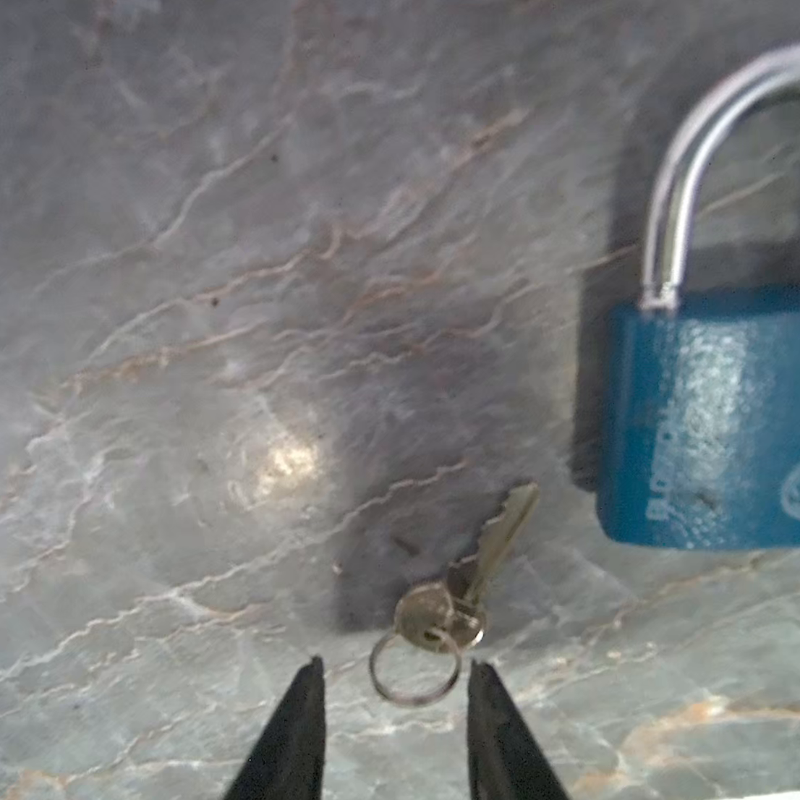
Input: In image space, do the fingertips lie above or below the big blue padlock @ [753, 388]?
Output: below
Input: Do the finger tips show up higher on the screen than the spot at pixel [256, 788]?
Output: yes
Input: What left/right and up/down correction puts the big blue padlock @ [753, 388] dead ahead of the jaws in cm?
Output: 4.9 to the right, 6.1 up
